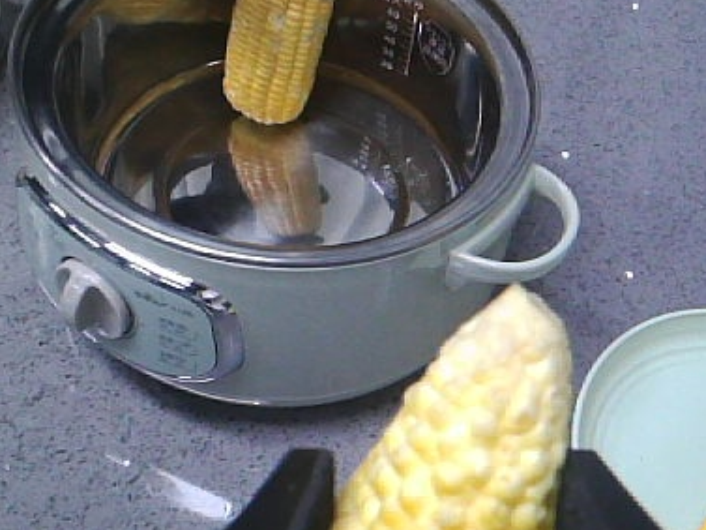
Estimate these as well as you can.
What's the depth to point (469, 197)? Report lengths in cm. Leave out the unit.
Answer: 40.3
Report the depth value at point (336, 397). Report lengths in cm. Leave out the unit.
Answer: 44.7
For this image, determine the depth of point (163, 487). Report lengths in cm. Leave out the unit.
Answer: 44.9
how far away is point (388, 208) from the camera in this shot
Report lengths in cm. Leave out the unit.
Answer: 51.2
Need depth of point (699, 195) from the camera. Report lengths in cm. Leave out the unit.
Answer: 59.5
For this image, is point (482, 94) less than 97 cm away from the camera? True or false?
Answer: true
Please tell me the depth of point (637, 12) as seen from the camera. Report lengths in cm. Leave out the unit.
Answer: 71.1
